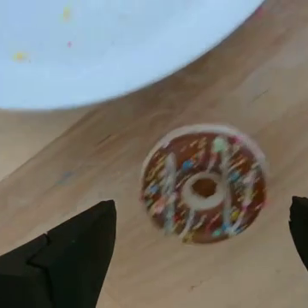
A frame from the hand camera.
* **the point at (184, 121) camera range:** 4 inches.
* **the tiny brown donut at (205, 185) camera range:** 4 inches.
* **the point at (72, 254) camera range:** 3 inches.
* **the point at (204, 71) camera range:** 4 inches.
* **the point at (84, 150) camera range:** 5 inches.
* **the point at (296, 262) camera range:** 5 inches.
